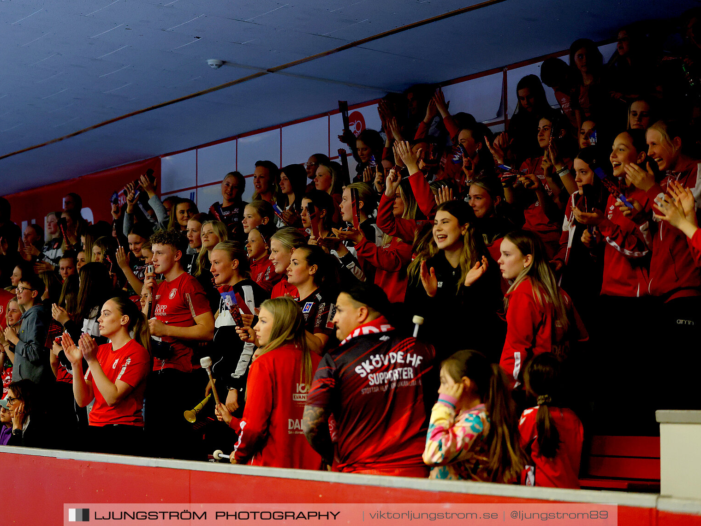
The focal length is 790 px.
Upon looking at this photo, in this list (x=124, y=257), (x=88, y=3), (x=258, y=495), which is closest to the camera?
(x=258, y=495)

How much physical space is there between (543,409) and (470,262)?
1290mm

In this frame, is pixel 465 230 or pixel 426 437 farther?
pixel 465 230

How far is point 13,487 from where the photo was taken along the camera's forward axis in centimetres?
462

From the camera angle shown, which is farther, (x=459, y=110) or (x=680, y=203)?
(x=459, y=110)

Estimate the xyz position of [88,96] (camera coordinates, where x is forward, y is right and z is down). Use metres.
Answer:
(8.44, -2.80, -1.78)

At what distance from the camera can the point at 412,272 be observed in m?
5.29

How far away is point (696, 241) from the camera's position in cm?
422

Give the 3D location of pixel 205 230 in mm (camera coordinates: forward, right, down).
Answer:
(6828, -1251, -276)

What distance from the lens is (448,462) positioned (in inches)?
128

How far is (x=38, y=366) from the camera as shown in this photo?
23.6 ft

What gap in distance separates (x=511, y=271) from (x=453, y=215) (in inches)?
27.1

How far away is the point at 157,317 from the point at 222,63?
8.54 ft

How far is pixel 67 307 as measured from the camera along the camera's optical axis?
22.6 ft

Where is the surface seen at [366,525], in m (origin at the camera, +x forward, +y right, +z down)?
(3.00, 0.06, 0.99)

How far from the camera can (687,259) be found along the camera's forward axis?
472 cm

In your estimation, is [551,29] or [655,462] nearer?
[655,462]

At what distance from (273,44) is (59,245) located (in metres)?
5.50

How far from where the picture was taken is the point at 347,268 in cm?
586

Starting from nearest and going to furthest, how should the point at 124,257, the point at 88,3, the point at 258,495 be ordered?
the point at 258,495, the point at 88,3, the point at 124,257

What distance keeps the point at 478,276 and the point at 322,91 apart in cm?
425

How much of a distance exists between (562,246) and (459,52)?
2321 mm

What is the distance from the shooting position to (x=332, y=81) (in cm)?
809
